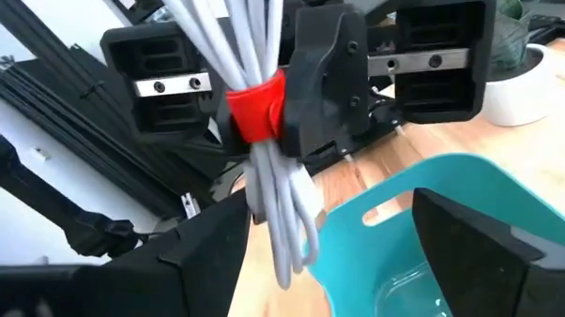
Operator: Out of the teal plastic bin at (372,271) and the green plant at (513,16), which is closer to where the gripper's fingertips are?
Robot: the teal plastic bin
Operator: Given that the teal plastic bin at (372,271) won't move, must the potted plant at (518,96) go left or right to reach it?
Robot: left
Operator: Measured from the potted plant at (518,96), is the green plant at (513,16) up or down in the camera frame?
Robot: up
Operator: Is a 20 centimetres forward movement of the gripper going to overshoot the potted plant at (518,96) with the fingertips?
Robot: no
